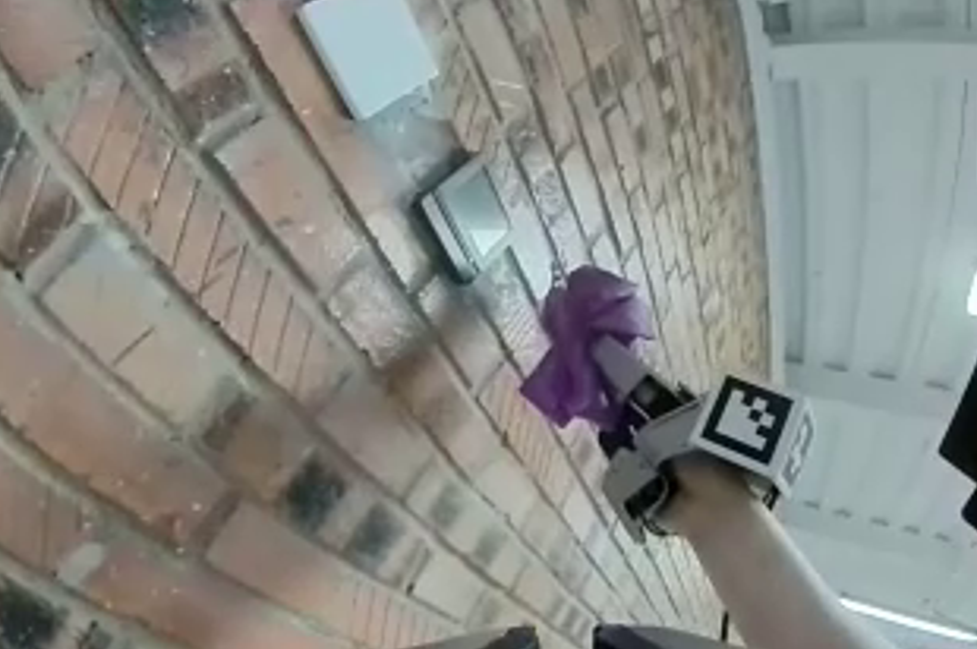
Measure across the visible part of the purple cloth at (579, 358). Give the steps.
Real size ≈ 14.2 cm
Opposite edges: (550, 420), (618, 278)
Apparent size = √((618 - 550)² + (420 - 278)²) = 157 px
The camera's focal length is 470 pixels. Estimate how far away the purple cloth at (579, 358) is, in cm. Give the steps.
Depth = focal length × real size / apparent size = 470 × 14.2 / 157 = 42.5 cm
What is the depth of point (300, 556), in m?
0.328
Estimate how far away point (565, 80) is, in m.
0.487
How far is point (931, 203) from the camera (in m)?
1.308
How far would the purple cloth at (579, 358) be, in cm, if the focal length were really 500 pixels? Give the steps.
Depth = focal length × real size / apparent size = 500 × 14.2 / 157 = 45.2 cm
